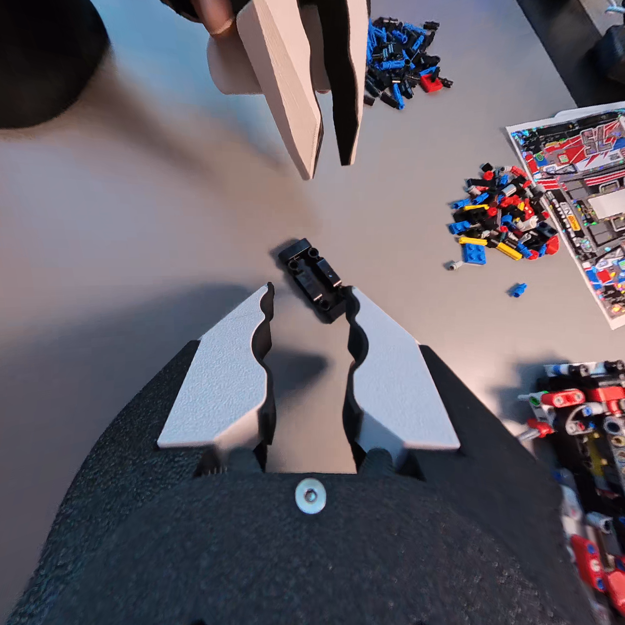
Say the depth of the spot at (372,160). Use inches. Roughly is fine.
8 inches from the camera.

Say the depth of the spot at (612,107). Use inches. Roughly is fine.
12 inches from the camera.

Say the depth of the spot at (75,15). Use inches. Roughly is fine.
7 inches from the camera.

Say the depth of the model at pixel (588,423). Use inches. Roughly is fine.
6 inches from the camera.

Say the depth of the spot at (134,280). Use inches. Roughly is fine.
6 inches from the camera.

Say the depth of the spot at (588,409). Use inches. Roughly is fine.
6 inches from the camera.

